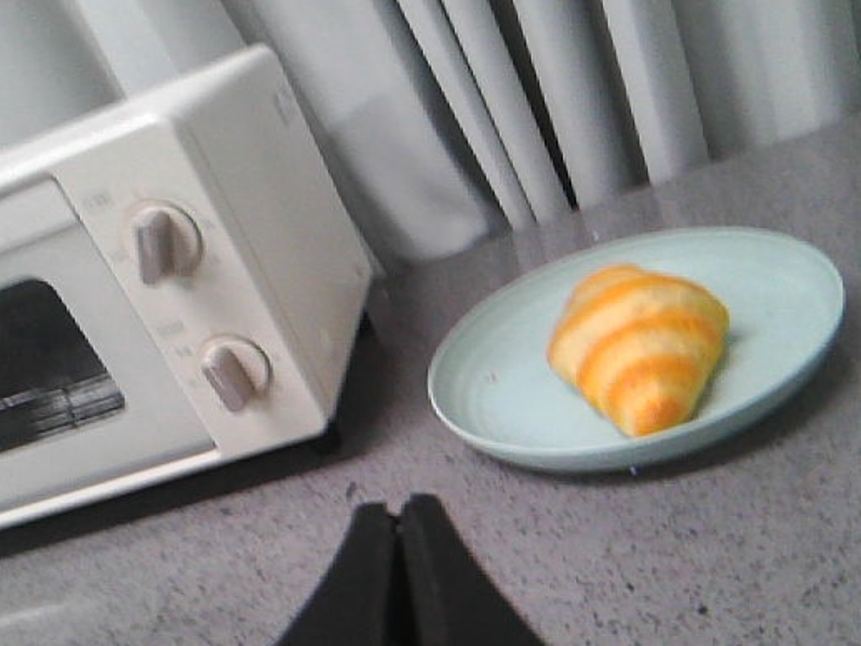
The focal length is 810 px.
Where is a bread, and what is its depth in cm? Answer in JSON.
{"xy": [638, 340], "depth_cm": 35.9}
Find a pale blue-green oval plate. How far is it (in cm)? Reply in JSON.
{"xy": [498, 393], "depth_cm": 43.7}
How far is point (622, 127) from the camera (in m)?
0.64
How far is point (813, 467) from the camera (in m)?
0.31
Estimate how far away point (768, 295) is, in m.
0.41
